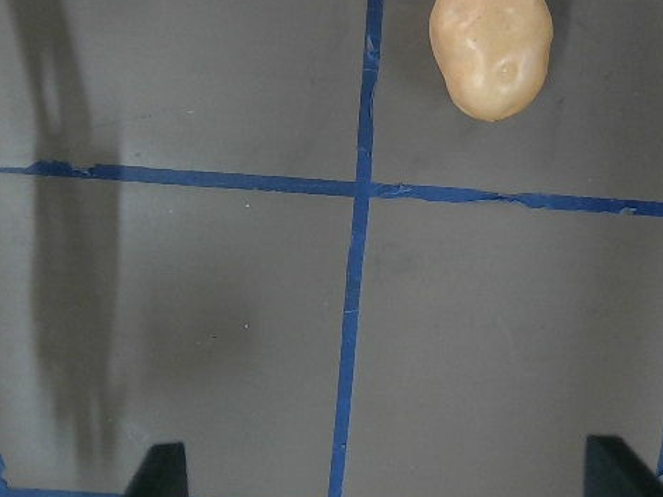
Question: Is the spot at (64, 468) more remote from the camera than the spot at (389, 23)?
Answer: yes

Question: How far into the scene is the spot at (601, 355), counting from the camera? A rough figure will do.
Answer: 46 cm

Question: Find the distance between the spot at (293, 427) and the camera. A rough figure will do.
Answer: 47 cm

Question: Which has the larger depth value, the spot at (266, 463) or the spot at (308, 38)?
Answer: the spot at (266, 463)

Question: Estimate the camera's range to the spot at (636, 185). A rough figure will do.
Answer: 43 cm

